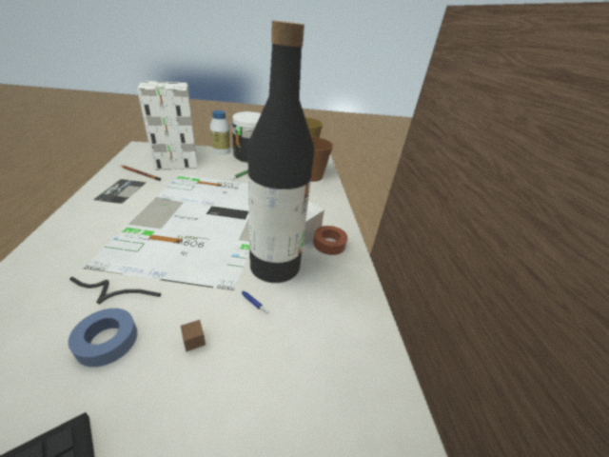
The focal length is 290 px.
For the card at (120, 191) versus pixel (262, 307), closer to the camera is pixel (262, 307).
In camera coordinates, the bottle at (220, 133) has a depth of 709mm.
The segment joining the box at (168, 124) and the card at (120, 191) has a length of 165mm.
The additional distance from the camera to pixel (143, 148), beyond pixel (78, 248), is 301mm.
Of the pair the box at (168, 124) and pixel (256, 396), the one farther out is the box at (168, 124).
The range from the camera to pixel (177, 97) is 573mm.
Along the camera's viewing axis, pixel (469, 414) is 537mm out.
